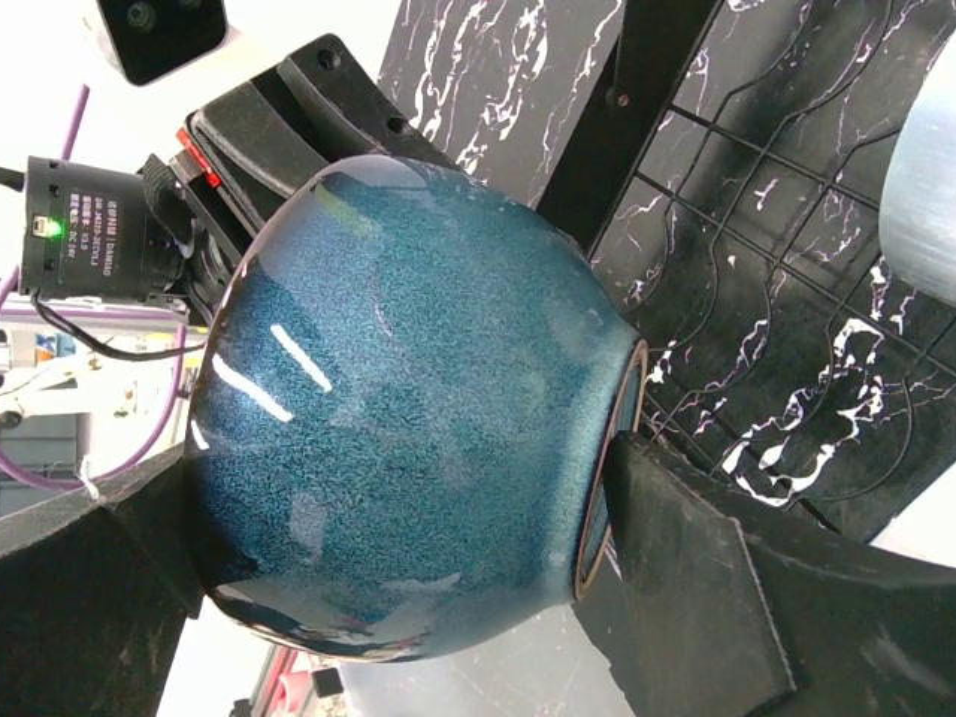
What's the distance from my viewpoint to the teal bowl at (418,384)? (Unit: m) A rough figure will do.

Roughly 0.11 m.

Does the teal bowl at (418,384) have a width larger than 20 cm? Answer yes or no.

No.

